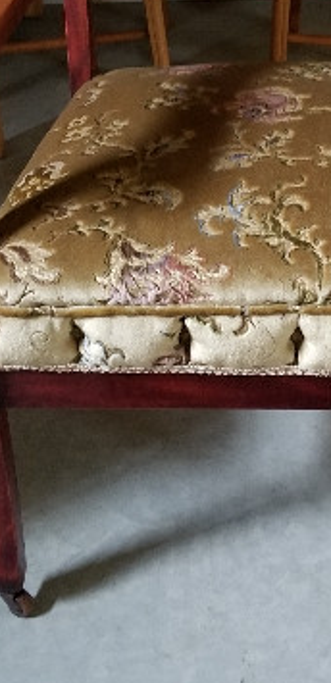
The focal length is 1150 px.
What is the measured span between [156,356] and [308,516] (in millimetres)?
429

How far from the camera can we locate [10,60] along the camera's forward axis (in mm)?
2471

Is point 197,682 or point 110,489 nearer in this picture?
point 197,682

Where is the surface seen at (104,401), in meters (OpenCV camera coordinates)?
(-0.06, 0.05, 1.10)

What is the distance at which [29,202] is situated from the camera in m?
1.08

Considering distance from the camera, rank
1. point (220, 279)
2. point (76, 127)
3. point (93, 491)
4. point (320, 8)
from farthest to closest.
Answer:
point (320, 8) > point (93, 491) > point (76, 127) > point (220, 279)

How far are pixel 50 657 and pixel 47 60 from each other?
154 centimetres

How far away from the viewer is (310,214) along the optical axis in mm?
1030

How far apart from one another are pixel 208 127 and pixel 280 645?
1.78ft

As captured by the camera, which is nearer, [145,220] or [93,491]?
[145,220]

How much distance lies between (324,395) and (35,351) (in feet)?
0.88

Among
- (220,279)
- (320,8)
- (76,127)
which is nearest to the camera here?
(220,279)

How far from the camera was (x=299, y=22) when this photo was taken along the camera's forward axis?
2.45m

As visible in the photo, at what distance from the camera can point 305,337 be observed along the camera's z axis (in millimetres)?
1017

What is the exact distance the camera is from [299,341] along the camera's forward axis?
1025 millimetres

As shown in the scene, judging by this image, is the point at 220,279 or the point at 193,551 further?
the point at 193,551

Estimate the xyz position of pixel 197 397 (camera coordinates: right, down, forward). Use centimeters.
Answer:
(3, 5, 109)

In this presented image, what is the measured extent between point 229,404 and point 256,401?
0.03 meters

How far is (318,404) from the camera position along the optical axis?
108 cm

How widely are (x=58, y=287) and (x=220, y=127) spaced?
29cm

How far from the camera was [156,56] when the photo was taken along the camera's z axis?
7.36 feet

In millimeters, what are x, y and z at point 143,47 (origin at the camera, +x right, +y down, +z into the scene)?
(-52, -660, 2524)

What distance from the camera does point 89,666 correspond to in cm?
123
